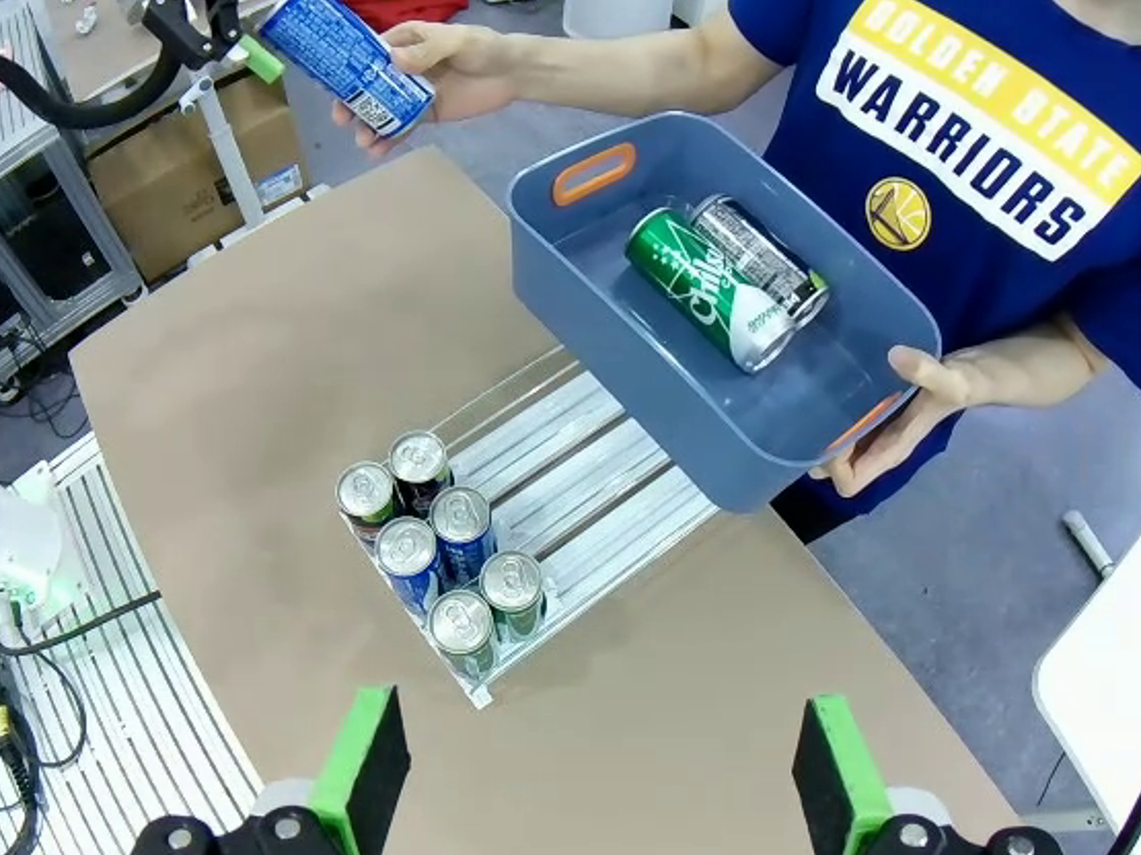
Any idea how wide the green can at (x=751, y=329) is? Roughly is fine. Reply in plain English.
The real width of the green can at (x=751, y=329) is roughly 2 inches.
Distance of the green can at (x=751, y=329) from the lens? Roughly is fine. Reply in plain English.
The distance between the lens and the green can at (x=751, y=329) is 19 inches.
